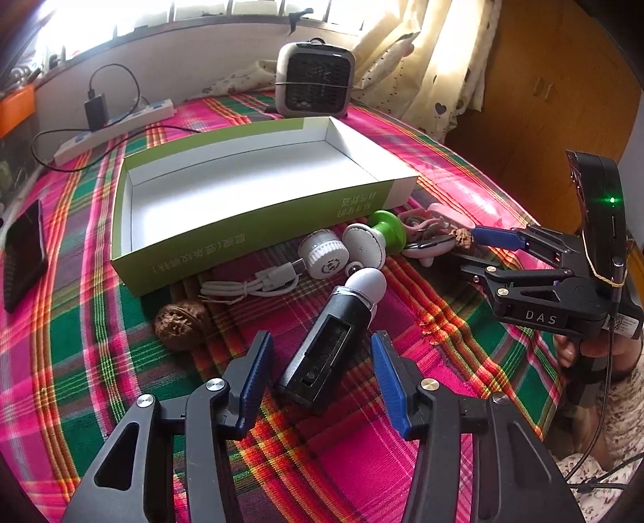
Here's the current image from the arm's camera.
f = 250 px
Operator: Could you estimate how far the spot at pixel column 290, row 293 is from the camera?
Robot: It's 148 millimeters away.
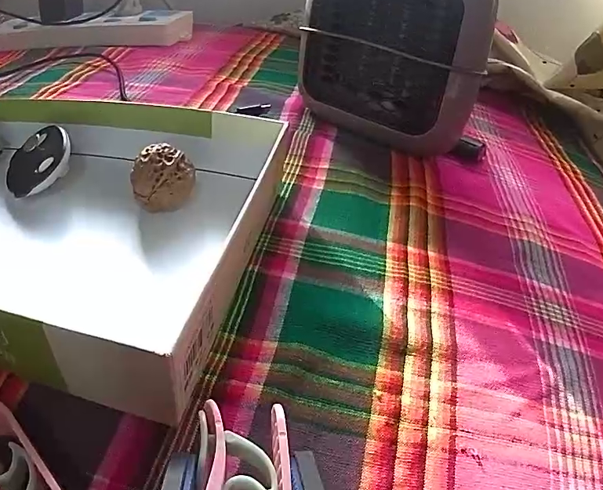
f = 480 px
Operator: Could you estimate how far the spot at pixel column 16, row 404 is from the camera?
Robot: It's 130 millimeters away.
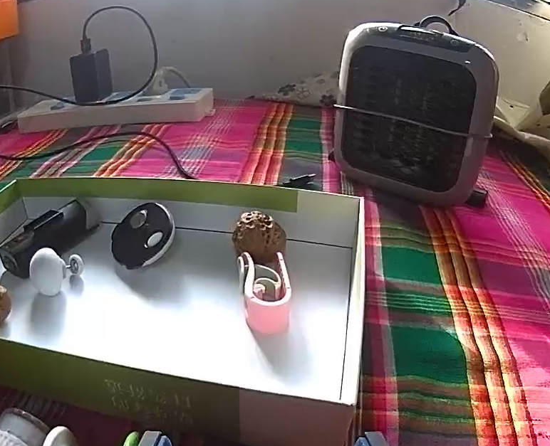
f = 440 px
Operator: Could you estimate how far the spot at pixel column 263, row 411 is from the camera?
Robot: It's 133 millimeters away.
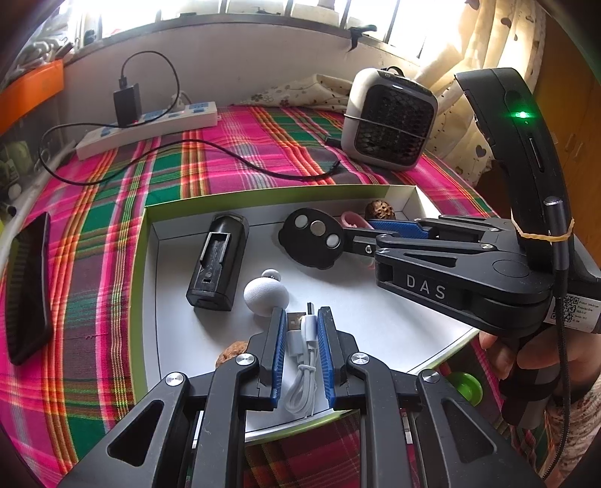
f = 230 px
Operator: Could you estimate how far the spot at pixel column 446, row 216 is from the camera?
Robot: It's 154 millimeters away.
